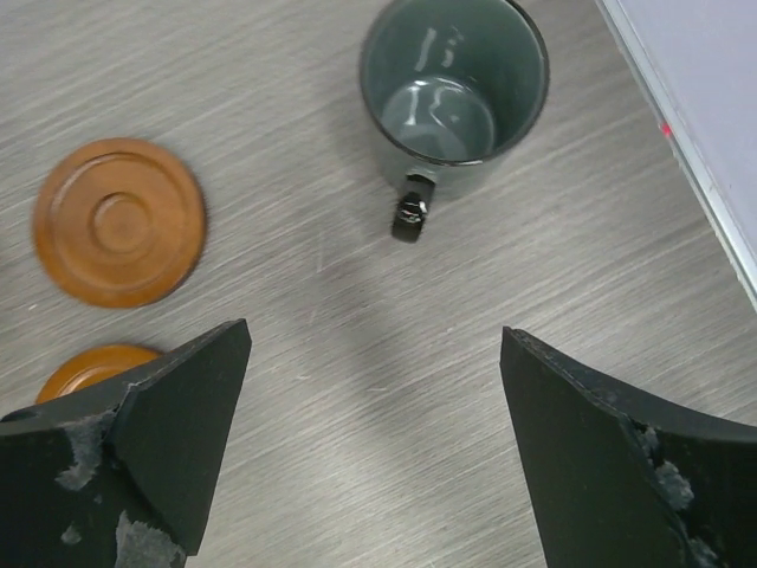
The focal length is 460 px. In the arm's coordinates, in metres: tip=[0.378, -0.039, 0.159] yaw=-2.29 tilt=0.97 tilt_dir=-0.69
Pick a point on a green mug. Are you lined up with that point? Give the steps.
Green mug: at (455, 70)
Going straight down, the gripper lands at: (385, 333)
Offset right in the picture ≈ 0.042 m
Offset up in the picture ≈ 0.157 m
Picture right, in the arm's axes = (cos(yaw), sin(yaw)) = (cos(-2.29), sin(-2.29)) = (-0.659, -0.752)
Picture up, in the arm's axes = (-sin(yaw), cos(yaw)) = (0.752, -0.659)
Move = offset right × picture right + offset up × picture up = 0.042 × (-0.659, -0.752) + 0.157 × (0.752, -0.659) = (0.090, -0.135) m
Target = tip + move = (0.378, -0.039) + (0.090, -0.135) = (0.468, -0.174) m
Distance to move = √(0.090² + (-0.135)²) = 0.162 m
Lined up (within 0.02 m)? 0.162 ≥ 0.02, so no
